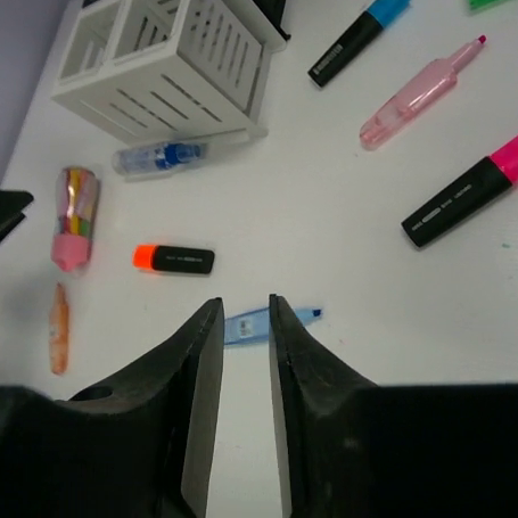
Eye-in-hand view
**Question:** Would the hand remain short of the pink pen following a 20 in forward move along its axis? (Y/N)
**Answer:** N

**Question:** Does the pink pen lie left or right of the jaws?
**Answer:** right

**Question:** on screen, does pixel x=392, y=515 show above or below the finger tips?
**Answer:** below

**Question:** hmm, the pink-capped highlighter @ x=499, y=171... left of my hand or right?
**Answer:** right

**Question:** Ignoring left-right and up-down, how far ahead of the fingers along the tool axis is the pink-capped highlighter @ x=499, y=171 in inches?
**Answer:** 5.6 in

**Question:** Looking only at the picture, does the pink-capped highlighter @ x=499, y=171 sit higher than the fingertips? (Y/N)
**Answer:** Y

